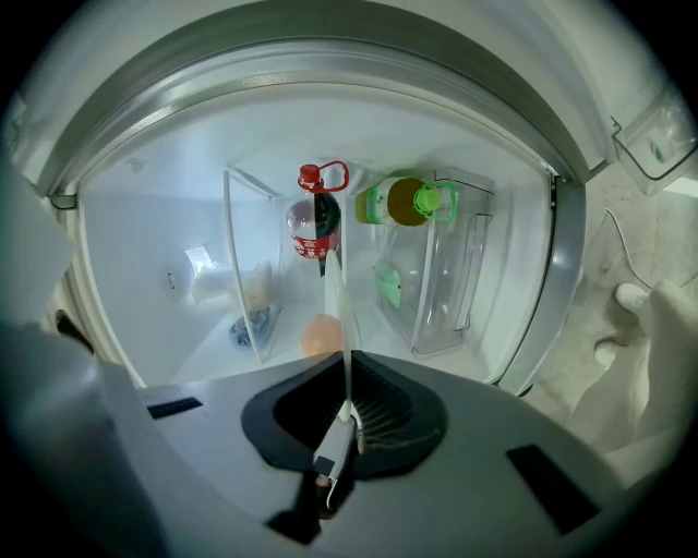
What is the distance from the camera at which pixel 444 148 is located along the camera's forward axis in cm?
17.3

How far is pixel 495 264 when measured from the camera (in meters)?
0.290

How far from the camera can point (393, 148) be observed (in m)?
0.192

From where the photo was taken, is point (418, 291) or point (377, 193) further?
point (418, 291)

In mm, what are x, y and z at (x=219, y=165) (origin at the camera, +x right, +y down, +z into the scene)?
(-204, -173, 190)

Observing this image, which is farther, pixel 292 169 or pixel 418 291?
pixel 418 291

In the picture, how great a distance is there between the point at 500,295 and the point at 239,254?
0.764 meters

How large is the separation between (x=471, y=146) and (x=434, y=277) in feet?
0.791

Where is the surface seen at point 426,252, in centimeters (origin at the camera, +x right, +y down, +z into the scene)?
(15.8, -4.6, 31.6)

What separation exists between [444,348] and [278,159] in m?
0.518

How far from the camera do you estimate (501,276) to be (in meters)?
0.278

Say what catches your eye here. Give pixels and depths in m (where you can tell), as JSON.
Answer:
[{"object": "plate", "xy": [345, 326]}, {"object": "egg", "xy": [323, 332], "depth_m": 0.129}]

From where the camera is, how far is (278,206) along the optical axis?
493 mm

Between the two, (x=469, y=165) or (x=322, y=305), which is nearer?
(x=469, y=165)

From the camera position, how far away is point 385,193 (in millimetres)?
261

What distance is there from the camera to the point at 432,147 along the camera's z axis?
6.93 inches

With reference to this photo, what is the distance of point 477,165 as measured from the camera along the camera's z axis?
19.9 centimetres

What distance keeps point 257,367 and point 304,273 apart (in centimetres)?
33.7
